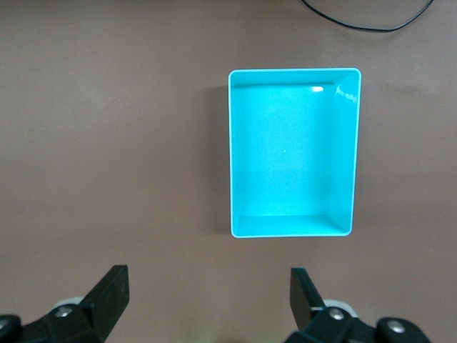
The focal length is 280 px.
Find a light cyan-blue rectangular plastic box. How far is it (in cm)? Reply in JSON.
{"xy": [294, 118], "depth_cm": 60.9}
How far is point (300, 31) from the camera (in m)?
0.579
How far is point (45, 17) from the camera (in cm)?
57.6
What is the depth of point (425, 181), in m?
0.632
